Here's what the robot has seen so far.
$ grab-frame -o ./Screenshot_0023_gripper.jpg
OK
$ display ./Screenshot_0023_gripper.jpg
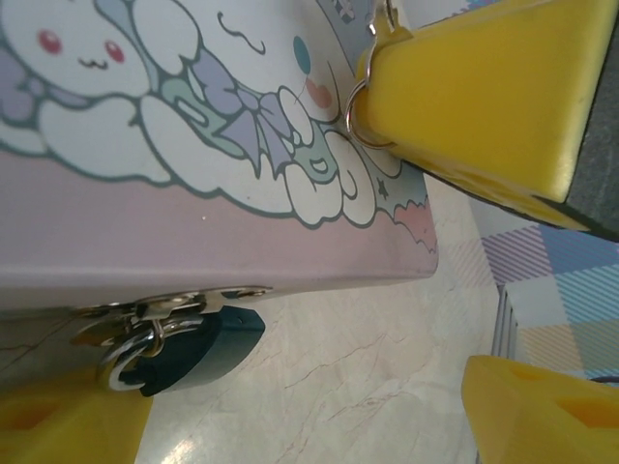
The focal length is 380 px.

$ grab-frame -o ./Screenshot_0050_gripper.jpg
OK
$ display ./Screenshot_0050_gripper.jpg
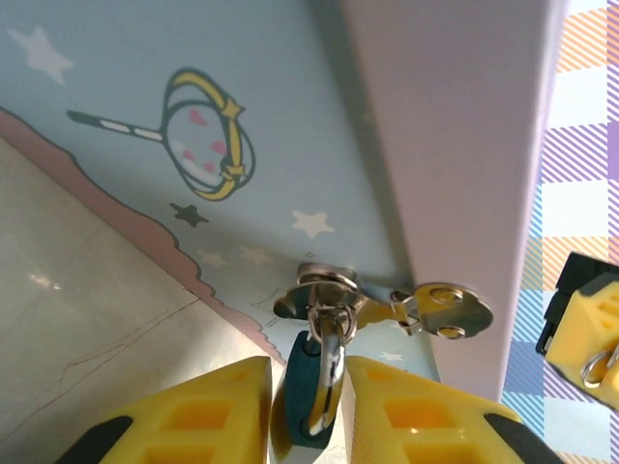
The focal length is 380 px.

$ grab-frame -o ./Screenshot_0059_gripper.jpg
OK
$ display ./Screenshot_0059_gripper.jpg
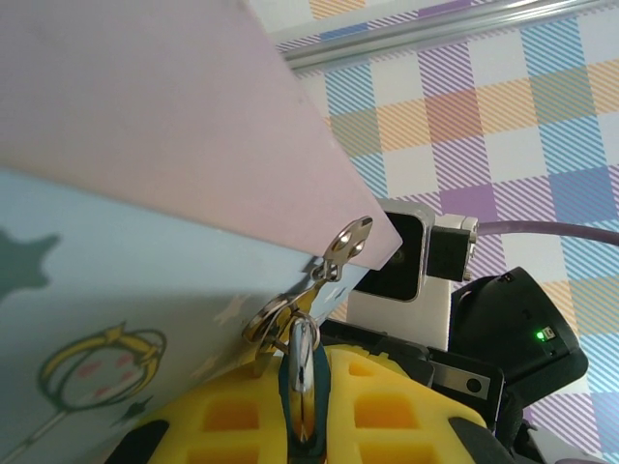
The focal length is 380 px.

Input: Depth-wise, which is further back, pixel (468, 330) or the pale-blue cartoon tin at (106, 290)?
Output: pixel (468, 330)
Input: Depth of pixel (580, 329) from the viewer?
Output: 60.0 centimetres
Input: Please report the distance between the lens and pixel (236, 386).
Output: 7.3 centimetres
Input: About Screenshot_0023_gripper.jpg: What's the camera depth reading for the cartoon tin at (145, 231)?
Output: 3.9 centimetres
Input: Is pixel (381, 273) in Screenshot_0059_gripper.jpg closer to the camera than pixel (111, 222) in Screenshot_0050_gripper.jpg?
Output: nope
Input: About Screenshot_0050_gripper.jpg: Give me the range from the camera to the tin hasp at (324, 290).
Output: 6.9 centimetres
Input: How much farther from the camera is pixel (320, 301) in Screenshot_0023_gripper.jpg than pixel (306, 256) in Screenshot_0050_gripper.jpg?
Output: 12.6 centimetres
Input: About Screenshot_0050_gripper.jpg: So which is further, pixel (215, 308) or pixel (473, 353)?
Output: pixel (215, 308)
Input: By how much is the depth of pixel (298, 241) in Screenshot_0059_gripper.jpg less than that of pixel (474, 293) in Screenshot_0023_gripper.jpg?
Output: 39.1 centimetres
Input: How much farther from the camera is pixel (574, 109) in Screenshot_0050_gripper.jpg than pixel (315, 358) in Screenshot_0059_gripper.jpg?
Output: 52.1 centimetres
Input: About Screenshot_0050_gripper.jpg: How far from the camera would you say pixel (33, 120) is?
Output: 5.5 centimetres
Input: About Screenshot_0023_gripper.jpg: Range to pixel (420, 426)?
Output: 25.3 centimetres
